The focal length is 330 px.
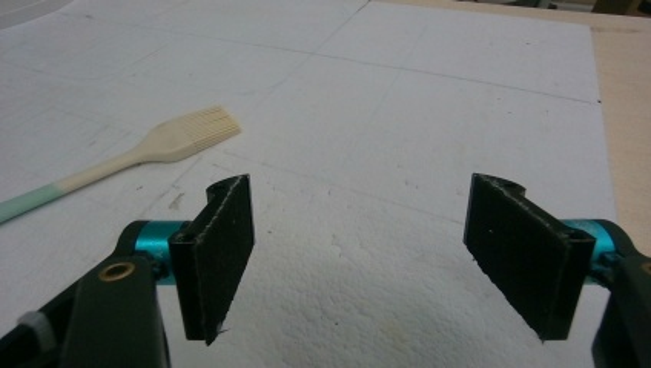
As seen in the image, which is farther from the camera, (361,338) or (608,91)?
(608,91)

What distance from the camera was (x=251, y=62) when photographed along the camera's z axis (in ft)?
0.871

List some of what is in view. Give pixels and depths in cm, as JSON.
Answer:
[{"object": "brush", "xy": [145, 151], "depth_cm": 18.7}]

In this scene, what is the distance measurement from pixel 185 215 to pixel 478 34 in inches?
10.61

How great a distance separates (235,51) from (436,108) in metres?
0.174

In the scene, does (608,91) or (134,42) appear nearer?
(608,91)

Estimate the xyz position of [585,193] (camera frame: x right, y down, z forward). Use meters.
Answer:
(0.121, 0.005, 0.154)

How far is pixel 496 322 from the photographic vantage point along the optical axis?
117 mm

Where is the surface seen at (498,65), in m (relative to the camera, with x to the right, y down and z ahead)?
(0.127, -0.087, 0.242)

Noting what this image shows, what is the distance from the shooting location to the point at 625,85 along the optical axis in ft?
0.699

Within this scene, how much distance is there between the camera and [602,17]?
0.291 meters

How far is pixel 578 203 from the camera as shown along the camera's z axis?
150mm

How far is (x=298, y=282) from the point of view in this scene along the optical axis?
5.19 inches

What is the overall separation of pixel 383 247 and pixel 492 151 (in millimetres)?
87

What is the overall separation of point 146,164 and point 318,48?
0.166 metres

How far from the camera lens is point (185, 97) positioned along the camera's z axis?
0.768 ft

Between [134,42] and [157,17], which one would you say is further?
[157,17]

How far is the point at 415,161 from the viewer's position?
17.6 centimetres
